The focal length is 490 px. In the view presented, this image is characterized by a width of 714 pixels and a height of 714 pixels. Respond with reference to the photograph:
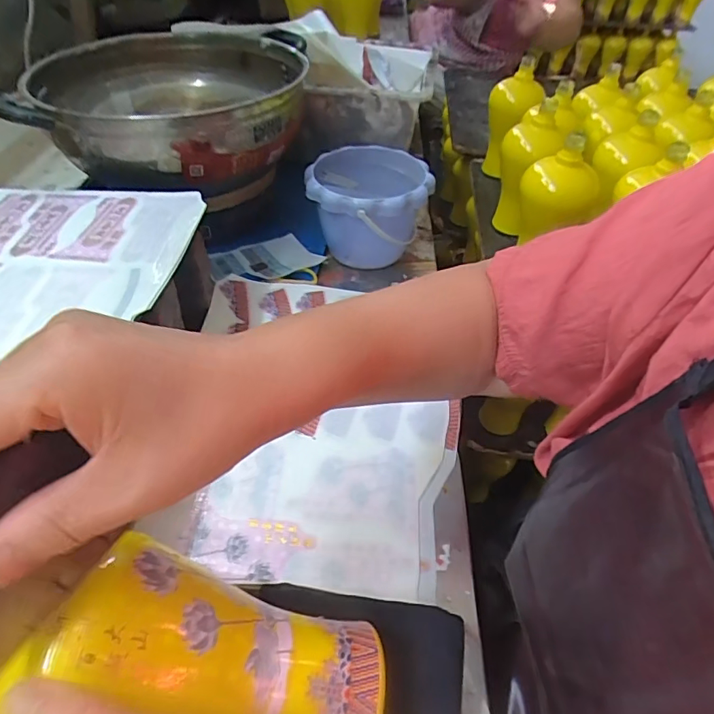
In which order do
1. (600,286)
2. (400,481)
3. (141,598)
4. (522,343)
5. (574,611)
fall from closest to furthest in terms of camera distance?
(141,598) → (574,611) → (600,286) → (522,343) → (400,481)

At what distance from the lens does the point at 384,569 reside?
1.244 feet

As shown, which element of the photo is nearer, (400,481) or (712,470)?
(712,470)

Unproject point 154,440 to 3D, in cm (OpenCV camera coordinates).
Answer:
(-7.0, 2.9, 16.9)

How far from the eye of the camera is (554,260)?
0.941ft

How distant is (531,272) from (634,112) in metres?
0.753

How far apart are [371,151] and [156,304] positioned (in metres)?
0.385

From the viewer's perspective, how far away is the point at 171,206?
489 mm

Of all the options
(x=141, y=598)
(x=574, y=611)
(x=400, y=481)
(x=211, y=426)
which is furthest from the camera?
(x=400, y=481)

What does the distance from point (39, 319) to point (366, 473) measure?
0.957 feet

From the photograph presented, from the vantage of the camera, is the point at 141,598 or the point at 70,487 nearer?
the point at 70,487

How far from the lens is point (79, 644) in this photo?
0.185 meters

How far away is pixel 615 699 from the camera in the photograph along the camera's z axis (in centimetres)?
19.5

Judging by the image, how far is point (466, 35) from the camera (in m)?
1.995

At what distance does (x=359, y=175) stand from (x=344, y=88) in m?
0.188

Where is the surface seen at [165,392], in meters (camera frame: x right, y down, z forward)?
(-0.067, 0.012, 0.170)

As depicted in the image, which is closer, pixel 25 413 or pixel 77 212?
pixel 25 413

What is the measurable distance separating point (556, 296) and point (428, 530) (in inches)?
8.88

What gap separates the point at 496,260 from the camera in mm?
331

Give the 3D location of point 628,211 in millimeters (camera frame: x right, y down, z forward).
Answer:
(145, -78, 261)

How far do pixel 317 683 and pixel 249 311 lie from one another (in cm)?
42.9

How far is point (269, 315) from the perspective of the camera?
58.4 cm

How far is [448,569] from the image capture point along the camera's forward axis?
0.383 metres
